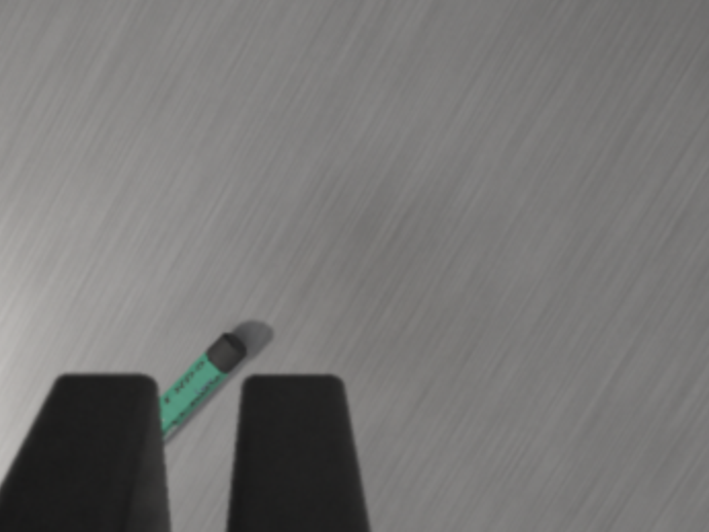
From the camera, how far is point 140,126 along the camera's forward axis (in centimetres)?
26.2

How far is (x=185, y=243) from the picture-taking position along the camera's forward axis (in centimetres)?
26.6

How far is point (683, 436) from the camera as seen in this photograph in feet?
0.887

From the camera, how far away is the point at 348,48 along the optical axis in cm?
25.9

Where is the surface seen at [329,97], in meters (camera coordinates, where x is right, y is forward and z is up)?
(-0.007, 0.260, 0.048)

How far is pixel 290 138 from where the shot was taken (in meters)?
0.262

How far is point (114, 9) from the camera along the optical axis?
258 millimetres

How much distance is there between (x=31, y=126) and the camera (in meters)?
0.263

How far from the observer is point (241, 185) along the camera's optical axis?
26.4 cm

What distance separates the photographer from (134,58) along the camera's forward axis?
260 mm
